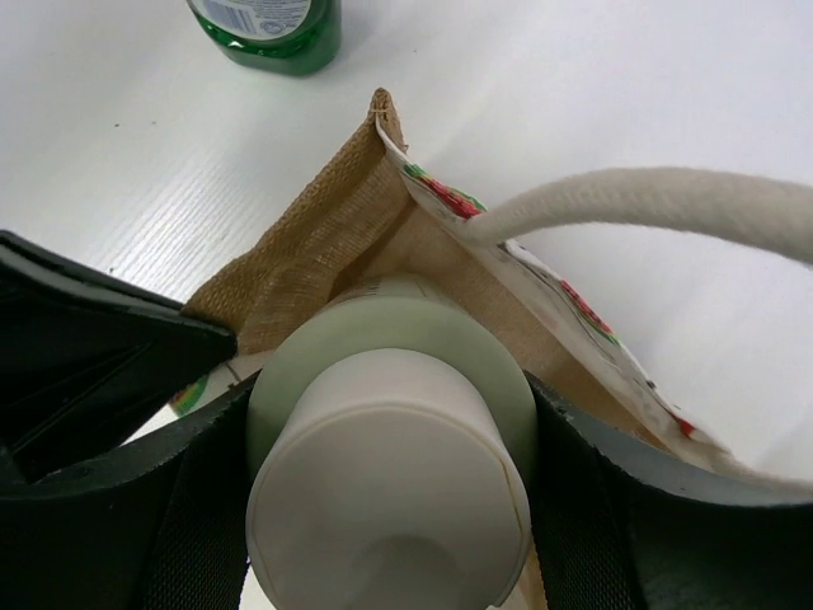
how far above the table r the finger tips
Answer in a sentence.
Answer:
To bring its tips level with the table, the hand must descend 168 millimetres.
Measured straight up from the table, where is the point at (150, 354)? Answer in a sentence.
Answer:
The point at (150, 354) is 160 millimetres above the table.
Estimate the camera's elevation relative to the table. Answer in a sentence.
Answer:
The lens's height over the table is 317 millimetres.
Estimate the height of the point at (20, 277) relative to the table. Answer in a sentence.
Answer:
Measured up from the table, the point at (20, 277) is at 204 millimetres.
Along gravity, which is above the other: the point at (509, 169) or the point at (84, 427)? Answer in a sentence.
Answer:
The one that's higher is the point at (84, 427).
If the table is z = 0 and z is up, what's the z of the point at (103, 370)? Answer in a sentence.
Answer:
Relative to the table, the height of the point at (103, 370) is 171 millimetres.
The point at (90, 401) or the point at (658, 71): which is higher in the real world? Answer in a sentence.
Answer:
The one that's higher is the point at (90, 401).
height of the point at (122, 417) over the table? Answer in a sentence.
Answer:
The point at (122, 417) is 160 millimetres above the table.
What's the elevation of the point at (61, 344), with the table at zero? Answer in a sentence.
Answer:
The point at (61, 344) is 185 millimetres above the table.
